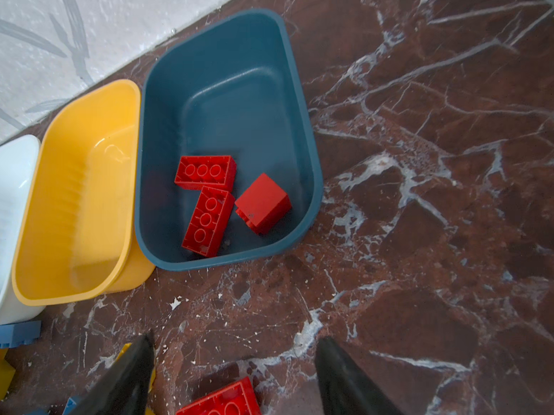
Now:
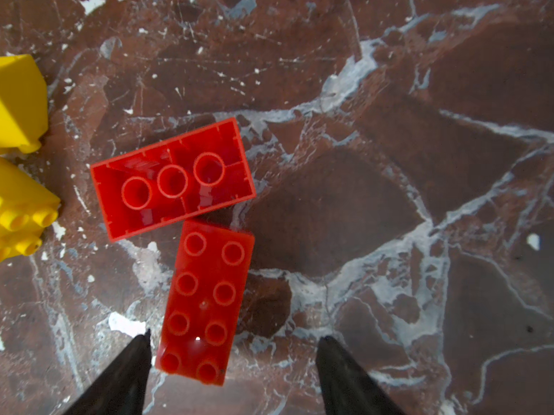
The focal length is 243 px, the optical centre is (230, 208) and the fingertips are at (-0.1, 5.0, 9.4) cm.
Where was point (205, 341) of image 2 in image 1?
out of view
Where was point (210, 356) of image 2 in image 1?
out of view
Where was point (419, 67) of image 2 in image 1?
[348, 323]
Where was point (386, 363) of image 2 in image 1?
out of view
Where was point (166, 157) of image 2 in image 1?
[211, 405]
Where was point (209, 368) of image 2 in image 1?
out of view
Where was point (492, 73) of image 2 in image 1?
[396, 323]
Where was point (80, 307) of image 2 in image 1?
out of view
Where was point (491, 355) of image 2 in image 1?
out of view
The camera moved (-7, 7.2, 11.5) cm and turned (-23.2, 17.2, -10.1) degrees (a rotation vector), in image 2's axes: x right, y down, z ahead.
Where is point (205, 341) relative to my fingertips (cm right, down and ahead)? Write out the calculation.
In image 1: out of view, so can't triangulate
Depth by eye ≈ 10.5 cm
Right of the camera ≈ -1.1 cm
Down from the camera ≈ 5.4 cm
Offset = (right, down, depth) - fingertips = (-1.1, 5.4, 10.5) - (-0.1, 5.0, 9.4) = (-1.0, 0.4, 1.1) cm
Between the fingers? maybe
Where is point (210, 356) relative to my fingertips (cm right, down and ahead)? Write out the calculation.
In image 1: out of view, so can't triangulate
Depth by eye ≈ 10.4 cm
Right of the camera ≈ -0.9 cm
Down from the camera ≈ 6.0 cm
Offset = (right, down, depth) - fingertips = (-0.9, 6.0, 10.4) - (-0.1, 5.0, 9.4) = (-0.8, 1.0, 1.0) cm
Between the fingers? maybe
